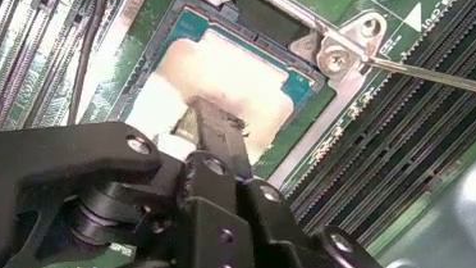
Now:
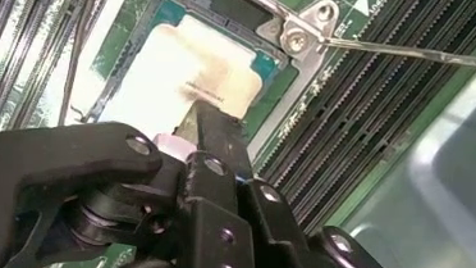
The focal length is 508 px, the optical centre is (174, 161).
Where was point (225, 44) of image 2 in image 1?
[253, 62]
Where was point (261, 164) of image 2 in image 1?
[288, 191]
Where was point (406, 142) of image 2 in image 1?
[454, 173]
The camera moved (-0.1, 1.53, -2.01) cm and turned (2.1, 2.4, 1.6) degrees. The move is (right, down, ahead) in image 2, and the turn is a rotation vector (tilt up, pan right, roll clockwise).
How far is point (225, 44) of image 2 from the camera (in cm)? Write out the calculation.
Same point in image 1: (253, 62)
Lens distortion: small
With the camera's turn undone = (253, 62) rotated by (-2.1, -2.4, -1.6) degrees = (228, 80)
Parallax in y = 80 - 44 = 36 px
Pixels from centre = 80 - 161 = -81 px
Depth = (focal length · move down - pixels from centre · move ahead) / parallax = (508 · 1.53 - (-81) · (-2.01)) / 36 = (777.24 - 162.81) / 36 = 614.43 / 36 = 17.1 cm
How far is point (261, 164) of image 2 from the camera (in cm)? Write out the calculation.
Same point in image 1: (288, 191)
Lens distortion: small
With the camera's turn undone = (288, 191) rotated by (-2.1, -2.4, -1.6) degrees = (267, 207)
Parallax in y = 207 - 164 = 43 px
Pixels from centre = 207 - 161 = 46 px
Depth = (focal length · move down - pixels from centre · move ahead) / parallax = (508 · 1.53 - 46 · (-2.01)) / 43 = (777.24 - (-92.46)) / 43 = 869.7 / 43 = 20.2 cm
